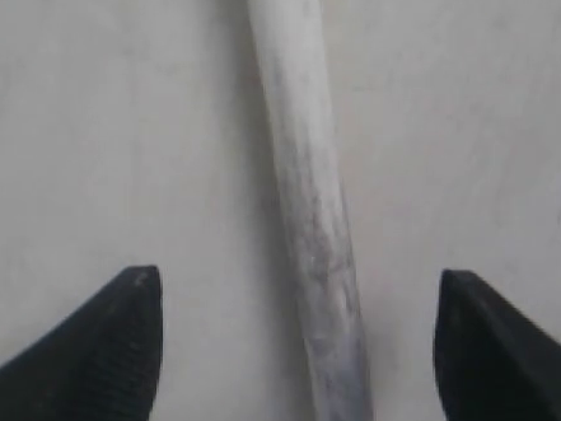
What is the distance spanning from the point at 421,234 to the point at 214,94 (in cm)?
5.7

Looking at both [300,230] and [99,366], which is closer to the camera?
[99,366]

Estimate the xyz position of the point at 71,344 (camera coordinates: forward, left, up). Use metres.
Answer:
(0.089, 0.028, -0.018)

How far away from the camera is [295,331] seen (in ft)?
0.52

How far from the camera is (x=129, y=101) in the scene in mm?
137

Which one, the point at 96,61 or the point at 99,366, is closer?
the point at 99,366

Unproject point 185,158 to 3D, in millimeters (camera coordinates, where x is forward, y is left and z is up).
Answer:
(142, 22, 12)

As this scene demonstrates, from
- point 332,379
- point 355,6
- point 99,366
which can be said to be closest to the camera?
point 99,366

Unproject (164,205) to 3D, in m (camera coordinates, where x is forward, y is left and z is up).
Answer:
(0.146, 0.027, 0.001)

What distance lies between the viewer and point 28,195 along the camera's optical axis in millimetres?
147

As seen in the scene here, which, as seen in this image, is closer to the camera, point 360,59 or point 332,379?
point 360,59

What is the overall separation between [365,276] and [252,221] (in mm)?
30

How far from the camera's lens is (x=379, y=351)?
157 millimetres

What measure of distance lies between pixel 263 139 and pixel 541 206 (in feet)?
0.21

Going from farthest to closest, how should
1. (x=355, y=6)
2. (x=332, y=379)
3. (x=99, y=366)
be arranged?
1. (x=332, y=379)
2. (x=355, y=6)
3. (x=99, y=366)

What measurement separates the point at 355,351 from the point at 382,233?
0.03m

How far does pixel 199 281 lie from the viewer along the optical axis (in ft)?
0.50

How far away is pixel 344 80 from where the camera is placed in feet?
0.43

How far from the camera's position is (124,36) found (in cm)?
13.2

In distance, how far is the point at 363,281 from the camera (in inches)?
5.91

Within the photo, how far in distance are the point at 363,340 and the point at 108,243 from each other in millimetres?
64

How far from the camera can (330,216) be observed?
13.9cm

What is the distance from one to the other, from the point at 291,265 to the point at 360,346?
2.5cm
